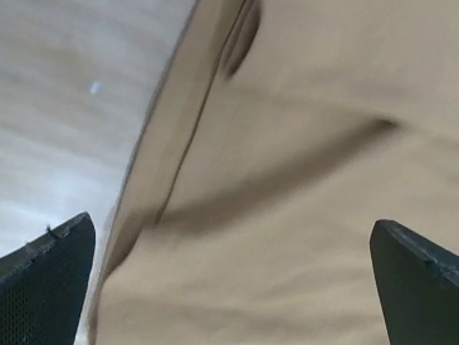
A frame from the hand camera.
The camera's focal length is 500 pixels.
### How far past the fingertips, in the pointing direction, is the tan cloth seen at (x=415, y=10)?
The tan cloth is 133 mm ahead.

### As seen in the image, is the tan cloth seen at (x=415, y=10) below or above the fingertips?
The tan cloth seen at (x=415, y=10) appears above the fingertips in the image.

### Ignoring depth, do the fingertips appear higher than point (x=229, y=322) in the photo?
Yes.

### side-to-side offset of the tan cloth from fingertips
88 mm right or so.

